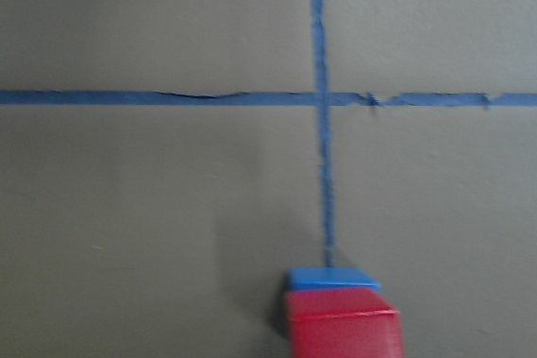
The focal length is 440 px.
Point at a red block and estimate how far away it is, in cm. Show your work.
Pixel: (346, 322)
Edges: (289, 323), (399, 323)
Size in pixels = 399 - 289 = 110 px
True size ≈ 5.2 cm
Distance = focal length × true size / size in pixels = 440 × 5.2 / 110 = 20.8 cm
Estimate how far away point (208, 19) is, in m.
0.319
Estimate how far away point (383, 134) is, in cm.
32.0
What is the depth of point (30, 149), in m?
0.294
